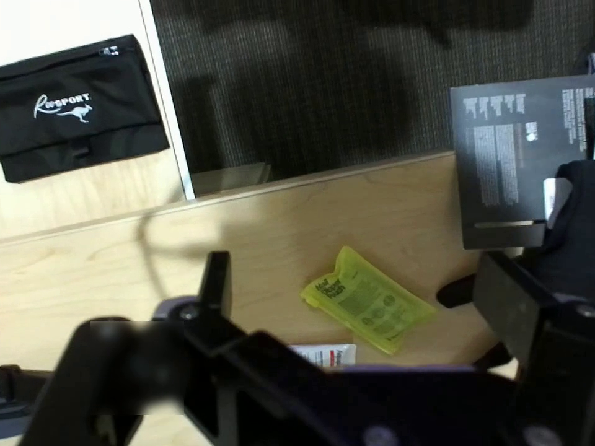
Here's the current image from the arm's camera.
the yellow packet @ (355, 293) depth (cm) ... 37.1
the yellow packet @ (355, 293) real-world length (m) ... 0.080
